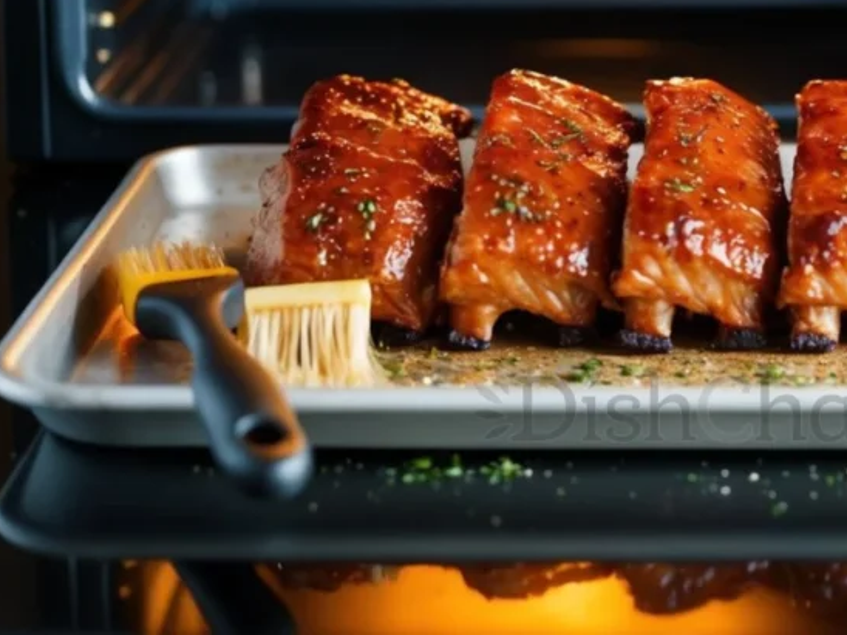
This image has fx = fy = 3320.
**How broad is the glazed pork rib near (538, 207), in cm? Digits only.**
5

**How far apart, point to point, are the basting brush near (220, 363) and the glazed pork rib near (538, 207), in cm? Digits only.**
15

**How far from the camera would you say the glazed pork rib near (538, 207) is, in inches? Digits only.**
42

